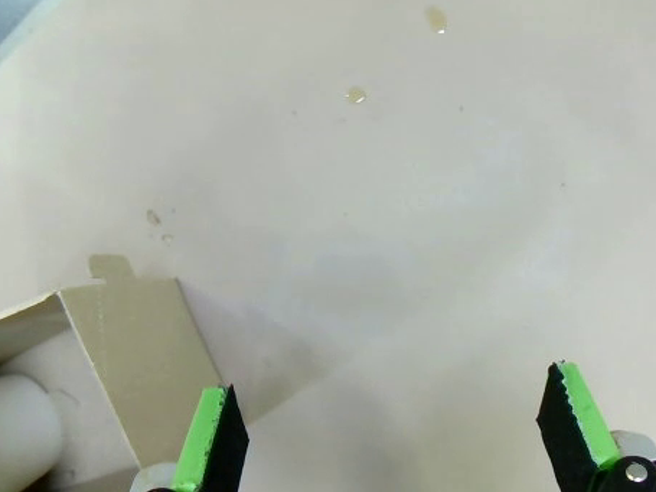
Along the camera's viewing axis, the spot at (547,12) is 228 mm out.
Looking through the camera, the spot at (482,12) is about 235 mm away.
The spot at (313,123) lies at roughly 247 mm from the camera.
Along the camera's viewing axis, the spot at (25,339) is 243 mm out.
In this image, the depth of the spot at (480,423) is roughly 221 mm.
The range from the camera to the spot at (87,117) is 274 mm.
